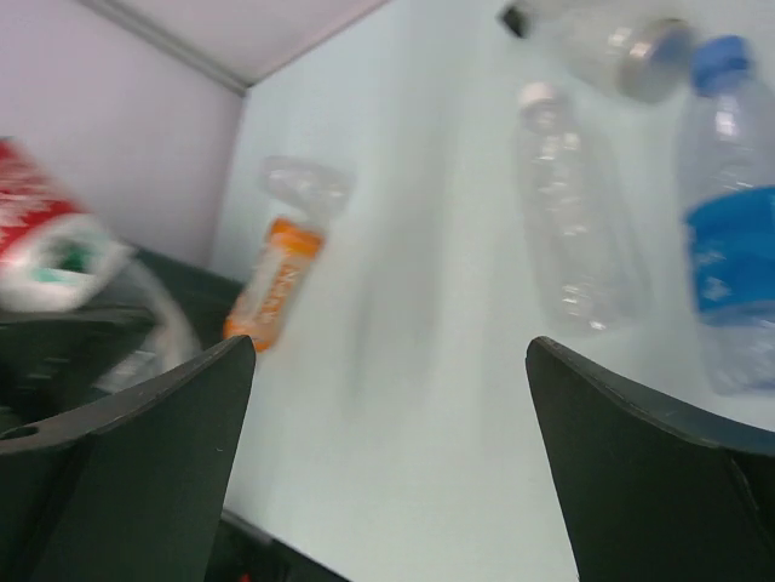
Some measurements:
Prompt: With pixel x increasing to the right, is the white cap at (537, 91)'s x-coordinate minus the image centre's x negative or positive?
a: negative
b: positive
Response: b

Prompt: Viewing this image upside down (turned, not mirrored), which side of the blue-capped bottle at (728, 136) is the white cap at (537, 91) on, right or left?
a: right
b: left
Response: a

